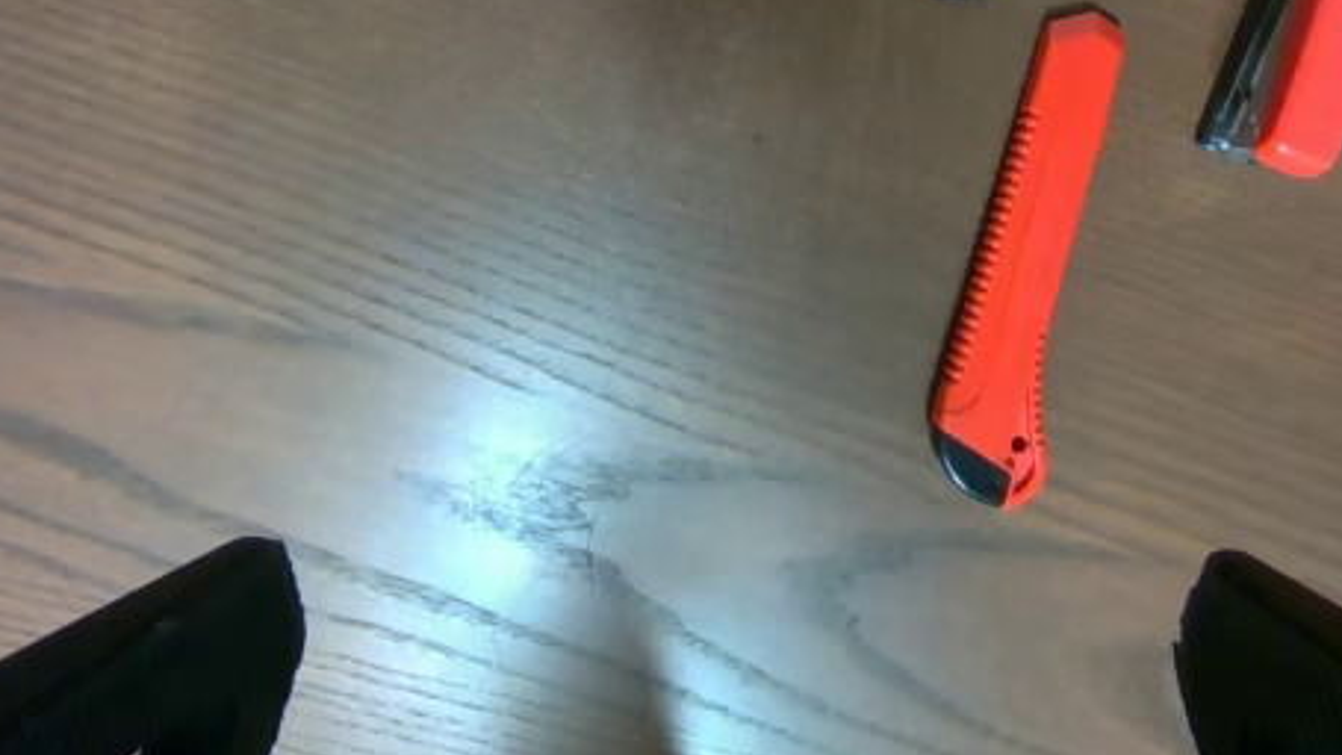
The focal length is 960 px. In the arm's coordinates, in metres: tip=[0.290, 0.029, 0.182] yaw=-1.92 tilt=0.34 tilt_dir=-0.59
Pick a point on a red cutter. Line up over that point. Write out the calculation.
Red cutter: pixel (986, 402)
Going straight down, the gripper lands at: (677, 289)
Gap right in the image ≈ 0.090 m
Gap up in the image ≈ -0.032 m
Image right, in the arm's axes = (cos(yaw), sin(yaw)) = (cos(-1.92), sin(-1.92)) = (-0.342, -0.940)
Image up, in the arm's axes = (-sin(yaw), cos(yaw)) = (0.940, -0.342)
Move = gap right × image right + gap up × image up = 0.090 × (-0.342, -0.940) + (-0.032) × (0.940, -0.342) = (-0.061, -0.074) m
Goal = tip + move = (0.290, 0.029) + (-0.061, -0.074) = (0.229, -0.045) m
Length of the move = √((-0.061)² + (-0.074)²) = 0.096 m
Lined up to begin with (within 0.02 m)? 0.096 ≥ 0.02, so no
